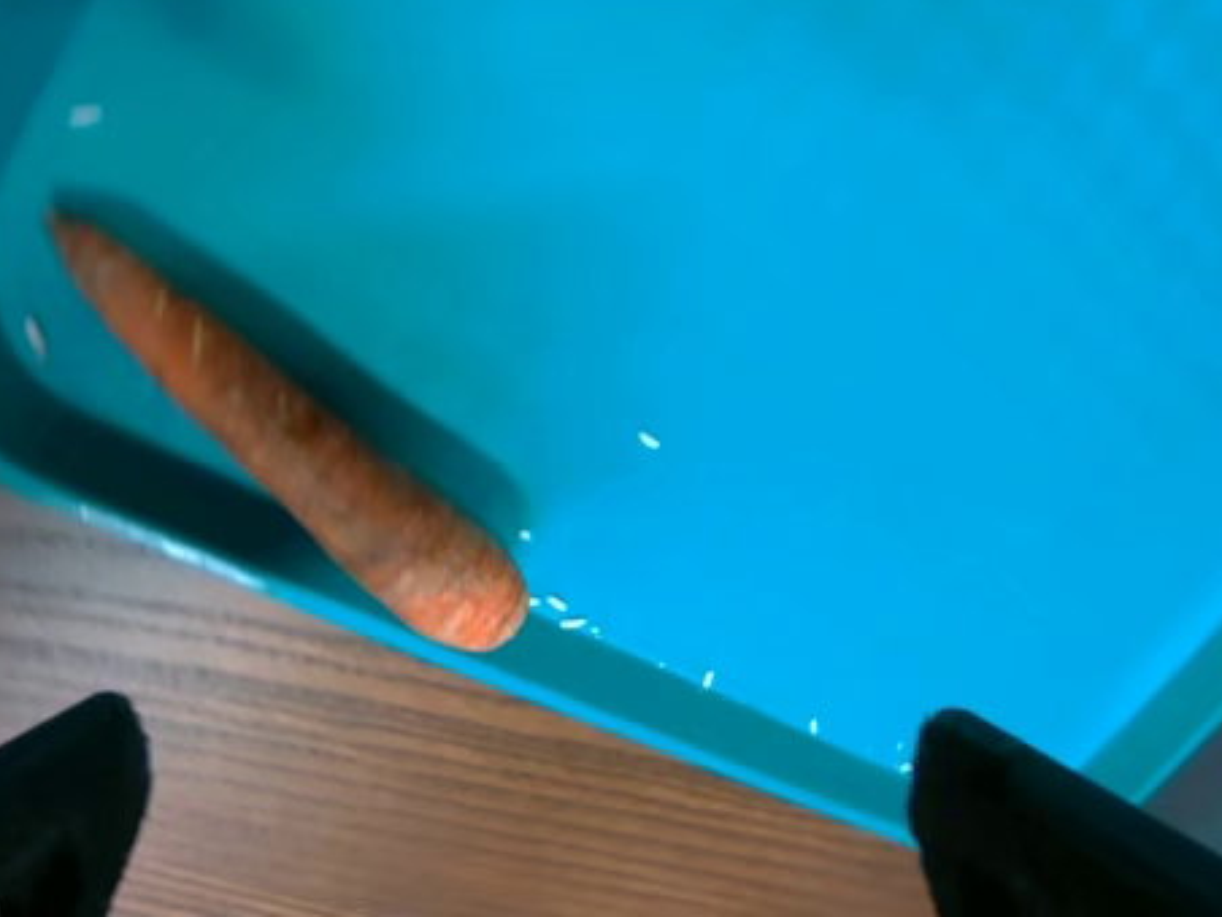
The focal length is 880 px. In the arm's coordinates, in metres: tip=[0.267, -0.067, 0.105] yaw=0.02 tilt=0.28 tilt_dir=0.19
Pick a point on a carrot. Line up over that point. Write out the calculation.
Carrot: at (274, 431)
Going straight down, the gripper lands at: (391, 389)
Gap right in the image ≈ -0.025 m
Gap up in the image ≈ 0.000 m
Image right, in the arm's axes = (cos(yaw), sin(yaw)) = (cos(0.02), sin(0.02)) = (1.000, 0.020)
Image up, in the arm's axes = (-sin(yaw), cos(yaw)) = (-0.020, 1.000)
Move = gap right × image right + gap up × image up = -0.025 × (1.000, 0.020) + 0.000 × (-0.020, 1.000) = (-0.025, -0.001) m
Goal = tip + move = (0.267, -0.067) + (-0.025, -0.001) = (0.242, -0.068) m
Distance to move = √((-0.025)² + (-0.001)²) = 0.025 m
Lined up before the move (within 0.02 m)? 0.025 ≥ 0.02, so no
